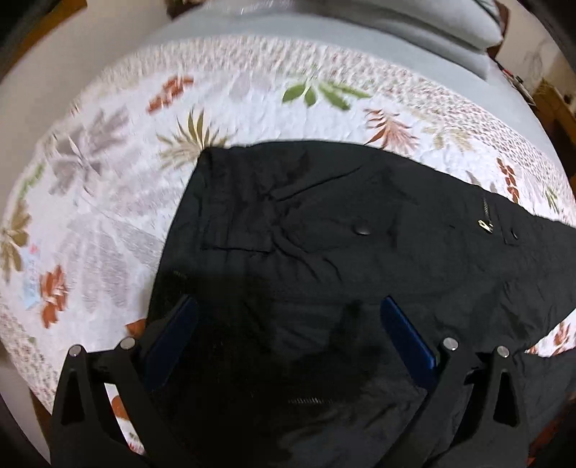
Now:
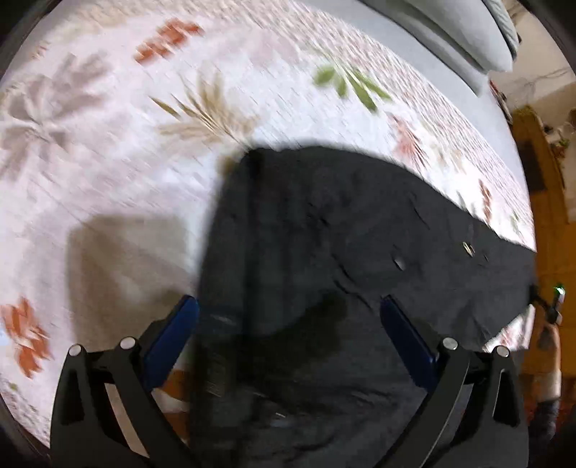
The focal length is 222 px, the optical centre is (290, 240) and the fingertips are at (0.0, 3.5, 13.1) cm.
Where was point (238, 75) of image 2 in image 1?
[218, 108]
